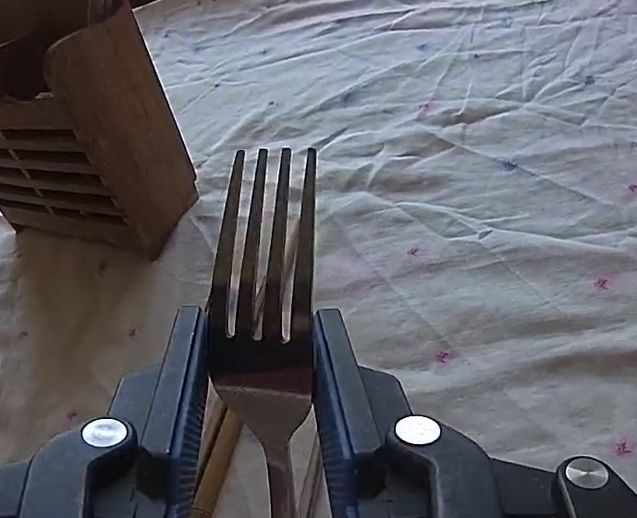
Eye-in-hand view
How far away from the viewer does the surface at <53, 87> sit in meters? -> 0.240 metres
Of the surface at <405, 307> and the surface at <360, 410>, which is a longer way from the camera? -> the surface at <405, 307>
Need depth of the surface at <36, 114> from the camera. Report lengths in meters. -> 0.259 metres
